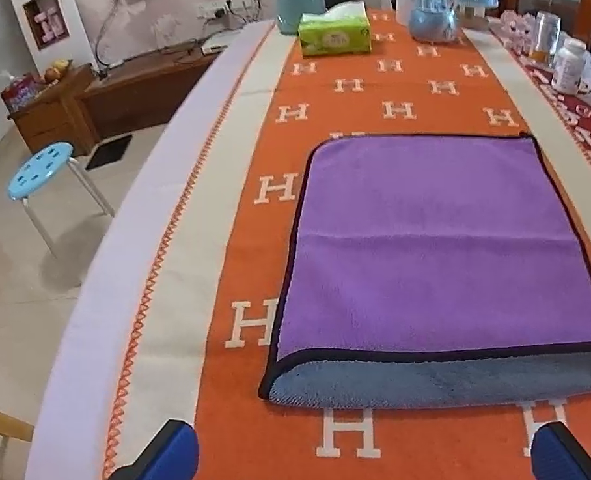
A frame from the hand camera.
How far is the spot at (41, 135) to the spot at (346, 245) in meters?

2.601

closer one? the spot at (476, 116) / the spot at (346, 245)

spot at (346, 245)

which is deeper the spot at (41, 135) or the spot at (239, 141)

spot at (41, 135)

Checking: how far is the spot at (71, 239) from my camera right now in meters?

1.738

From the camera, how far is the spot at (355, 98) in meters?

0.579

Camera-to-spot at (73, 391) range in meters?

0.317

